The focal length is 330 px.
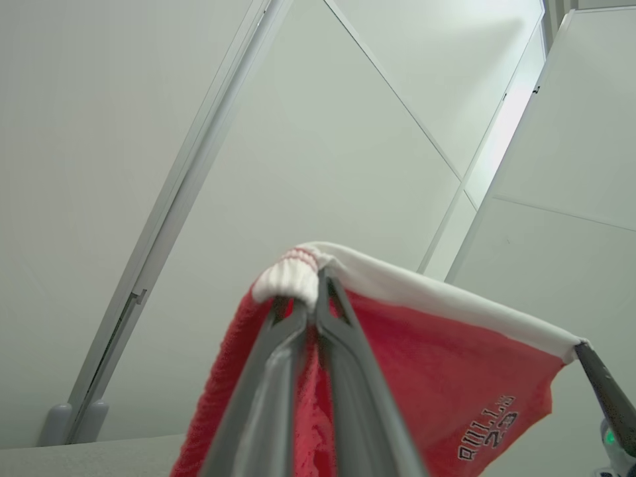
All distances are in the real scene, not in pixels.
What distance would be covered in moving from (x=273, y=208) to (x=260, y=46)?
336 mm

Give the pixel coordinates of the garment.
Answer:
(456, 377)

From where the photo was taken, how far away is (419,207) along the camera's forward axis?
1.15 metres

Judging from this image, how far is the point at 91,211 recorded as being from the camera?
52.6cm

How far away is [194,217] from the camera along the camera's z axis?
65.3 cm

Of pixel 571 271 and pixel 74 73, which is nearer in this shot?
pixel 74 73

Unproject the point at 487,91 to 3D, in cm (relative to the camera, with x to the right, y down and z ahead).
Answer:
(62.4, -54.1, 118.3)

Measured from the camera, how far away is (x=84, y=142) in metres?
0.49

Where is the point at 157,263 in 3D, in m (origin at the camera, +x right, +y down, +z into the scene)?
(-0.316, 0.048, 0.637)

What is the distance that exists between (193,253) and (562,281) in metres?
0.96

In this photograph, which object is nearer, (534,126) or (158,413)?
(158,413)

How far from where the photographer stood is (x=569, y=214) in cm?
94.0

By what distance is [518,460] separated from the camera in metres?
0.80

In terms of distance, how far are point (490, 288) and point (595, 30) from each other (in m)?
0.90

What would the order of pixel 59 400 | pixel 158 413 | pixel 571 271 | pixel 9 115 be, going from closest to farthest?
pixel 9 115
pixel 59 400
pixel 158 413
pixel 571 271

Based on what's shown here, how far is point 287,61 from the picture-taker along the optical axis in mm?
657

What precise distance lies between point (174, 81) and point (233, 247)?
351 millimetres

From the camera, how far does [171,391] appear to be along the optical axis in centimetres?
75.5
